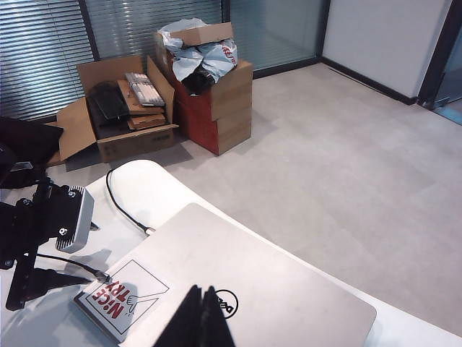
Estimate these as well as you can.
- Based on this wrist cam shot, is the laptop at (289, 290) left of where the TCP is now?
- No
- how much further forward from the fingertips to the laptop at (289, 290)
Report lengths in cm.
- 23.1 cm
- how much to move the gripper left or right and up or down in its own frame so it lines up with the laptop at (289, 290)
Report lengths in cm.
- Right 7.6 cm, down 28.1 cm
